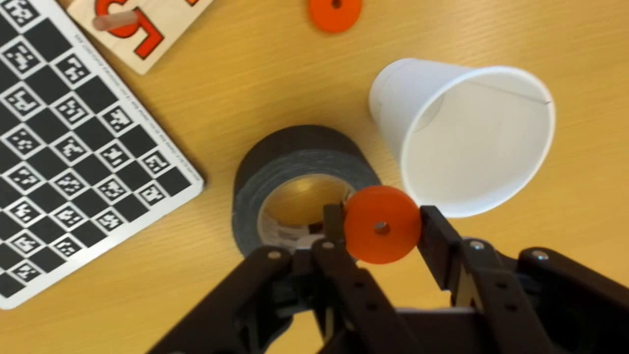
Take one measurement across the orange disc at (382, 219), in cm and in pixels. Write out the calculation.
Actual span ~ 3.6 cm
Edge pixels: (382, 185), (382, 264)
Span in pixels = 264 - 185 = 79 px
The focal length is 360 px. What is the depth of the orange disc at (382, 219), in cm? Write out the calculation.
Distance from the camera = focal length * actual span / span in pixels = 360 * 3.6 / 79 = 16.4 cm
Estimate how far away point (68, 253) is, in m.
0.291
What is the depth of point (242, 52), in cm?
25.5
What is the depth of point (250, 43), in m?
0.253
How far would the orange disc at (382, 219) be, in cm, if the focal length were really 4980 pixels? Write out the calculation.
Distance from the camera = focal length * actual span / span in pixels = 4980 * 3.6 / 79 = 226.9 cm
